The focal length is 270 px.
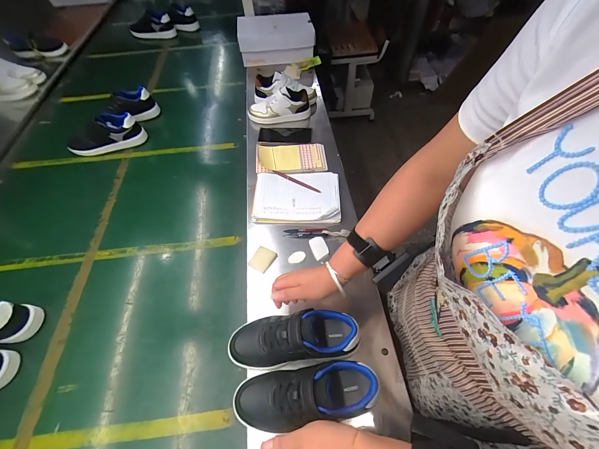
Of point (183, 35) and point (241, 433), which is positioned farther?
point (183, 35)

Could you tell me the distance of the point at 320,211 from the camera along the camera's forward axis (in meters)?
0.635

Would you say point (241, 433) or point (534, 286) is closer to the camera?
point (534, 286)

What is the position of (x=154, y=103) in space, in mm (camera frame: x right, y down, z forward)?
(-493, -414, 904)

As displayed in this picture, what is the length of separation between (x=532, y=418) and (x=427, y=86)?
2.436 meters

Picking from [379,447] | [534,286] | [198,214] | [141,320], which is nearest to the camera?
[534,286]

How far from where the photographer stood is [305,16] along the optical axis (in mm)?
1081

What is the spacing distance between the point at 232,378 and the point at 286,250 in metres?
0.266

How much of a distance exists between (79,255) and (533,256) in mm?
825

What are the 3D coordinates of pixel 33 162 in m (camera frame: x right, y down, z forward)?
(-0.798, -0.186, 0.798)

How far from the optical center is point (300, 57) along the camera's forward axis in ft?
3.516

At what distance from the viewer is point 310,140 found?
2.801 feet

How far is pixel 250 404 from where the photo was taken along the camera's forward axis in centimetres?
41.1

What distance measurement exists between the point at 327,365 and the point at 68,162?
3.084ft

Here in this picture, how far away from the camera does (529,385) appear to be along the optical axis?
161 millimetres

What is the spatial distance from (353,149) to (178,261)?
137.0 centimetres

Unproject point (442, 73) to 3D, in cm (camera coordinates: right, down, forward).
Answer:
(103.6, -110.1, 192.8)

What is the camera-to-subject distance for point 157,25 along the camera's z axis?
1250mm

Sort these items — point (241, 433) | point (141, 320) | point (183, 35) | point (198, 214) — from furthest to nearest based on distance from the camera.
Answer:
point (183, 35) > point (198, 214) > point (141, 320) > point (241, 433)

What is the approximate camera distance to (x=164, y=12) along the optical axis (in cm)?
121.3

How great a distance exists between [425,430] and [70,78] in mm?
1623

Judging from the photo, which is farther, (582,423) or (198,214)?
(198,214)

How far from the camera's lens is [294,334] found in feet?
1.364
